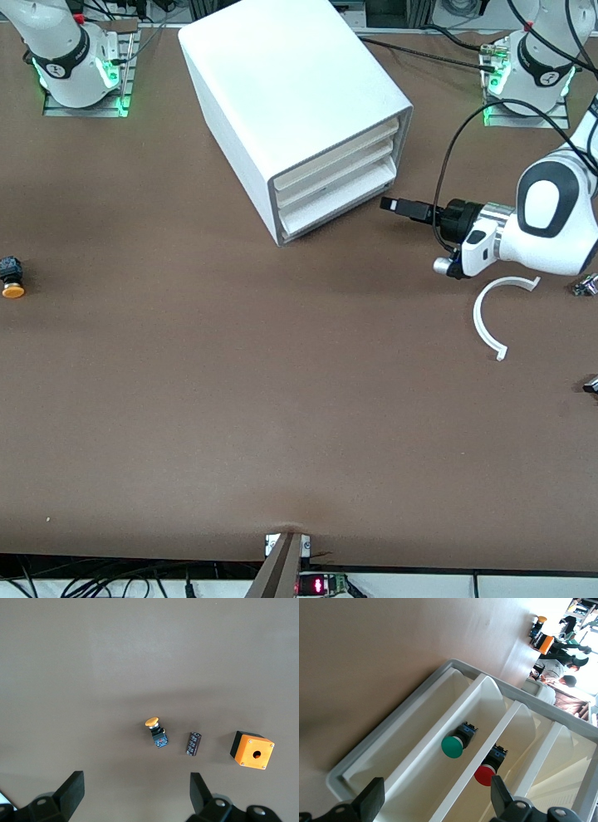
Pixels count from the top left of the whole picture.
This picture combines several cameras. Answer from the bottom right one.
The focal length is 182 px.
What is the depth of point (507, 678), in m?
0.844
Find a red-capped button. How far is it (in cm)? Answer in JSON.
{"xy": [485, 775], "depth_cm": 28.2}
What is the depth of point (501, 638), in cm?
50.2
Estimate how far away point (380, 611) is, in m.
0.188
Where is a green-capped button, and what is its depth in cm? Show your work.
Position in the image: (453, 746)
Endpoints: (452, 736), (452, 758)
Size in pixels = 758 − 736 = 22 px
True size ≈ 3.8 cm
Distance = focal length × true size / size in pixels = 182 × 3.8 / 22 = 31.4 cm
